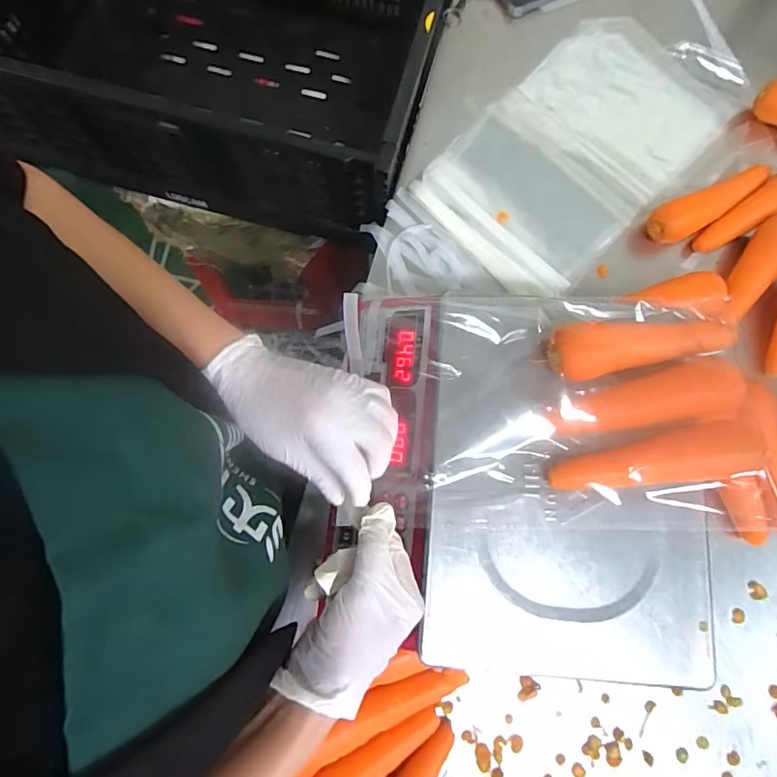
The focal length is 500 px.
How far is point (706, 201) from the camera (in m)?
0.534
